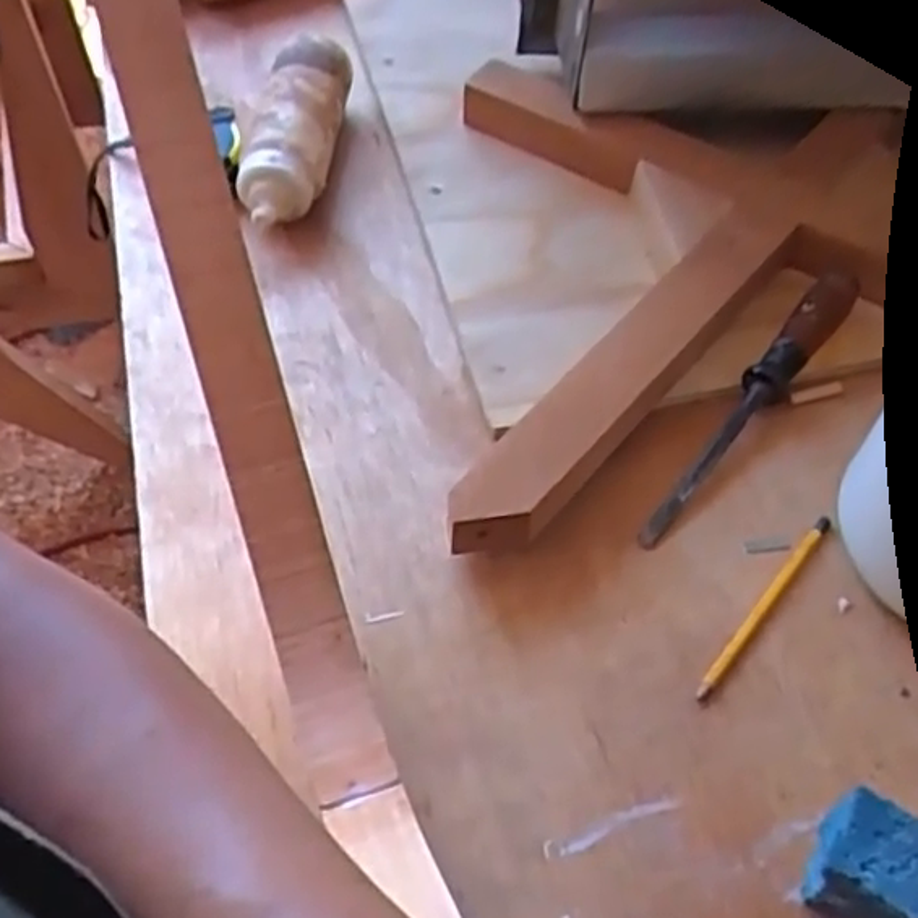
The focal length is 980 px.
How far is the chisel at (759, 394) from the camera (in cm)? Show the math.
Edges: (849, 275), (639, 540)
Actual size parallel to the image plane ~ 22.7 cm
Size in pixels = sqrt((849 - 639)**2 + (540 - 275)**2) = 338 px
Depth = focal length * actual size / size in pixels = 980 * 22.7 / 338 = 65.8 cm
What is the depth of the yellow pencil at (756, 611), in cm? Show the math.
Edges: (827, 517), (696, 699)
Actual size parallel to the image plane ~ 13.6 cm
Size in pixels = sqrt((827 - 696)**2 + (699 - 517)**2) = 224 px
Depth = focal length * actual size / size in pixels = 980 * 13.6 / 224 = 59.5 cm
